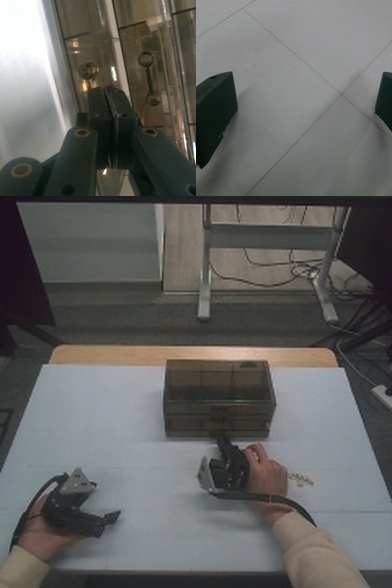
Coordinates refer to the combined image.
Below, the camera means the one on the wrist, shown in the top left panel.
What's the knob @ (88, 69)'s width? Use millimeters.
11 millimeters.

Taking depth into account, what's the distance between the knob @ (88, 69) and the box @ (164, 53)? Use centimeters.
5.0 centimeters.

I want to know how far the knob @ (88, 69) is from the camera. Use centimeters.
10.3 centimeters.

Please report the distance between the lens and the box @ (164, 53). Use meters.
0.117 meters.

